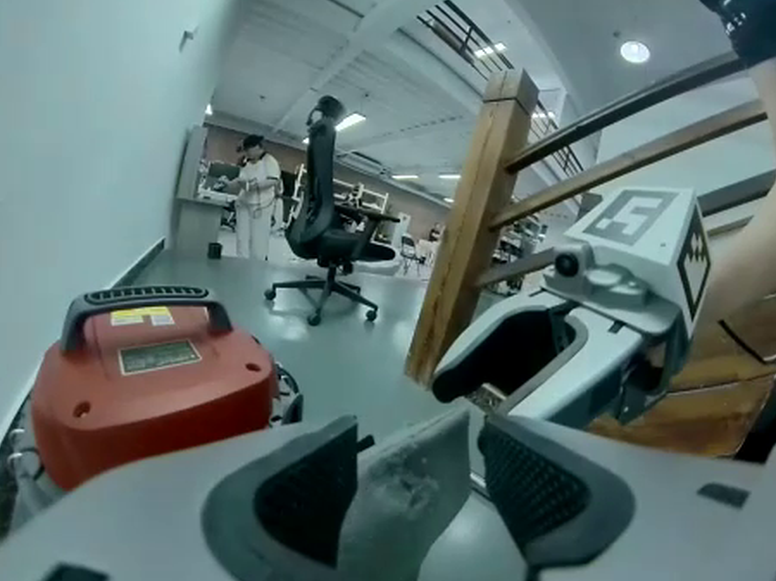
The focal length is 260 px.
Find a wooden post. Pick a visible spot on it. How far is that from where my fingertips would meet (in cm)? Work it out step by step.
Where the fingertips would meet: at (438, 412), depth ≈ 11.0 cm
Wooden post: at (483, 192), depth ≈ 85.7 cm
Forward = object depth - fingertip depth = 85.7 - 11.0 = 74.7 cm
Right of the fingertips ≈ 21.2 cm
Down from the fingertips ≈ -40.3 cm
Distance = sqrt(forward^2 + right^2 + down^2) = sqrt(74.7^2 + 21.2^2 + (-40.3)^2) = 87.5 cm
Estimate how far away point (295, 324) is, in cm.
120.7
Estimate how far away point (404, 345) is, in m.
1.36
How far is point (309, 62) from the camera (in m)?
2.73
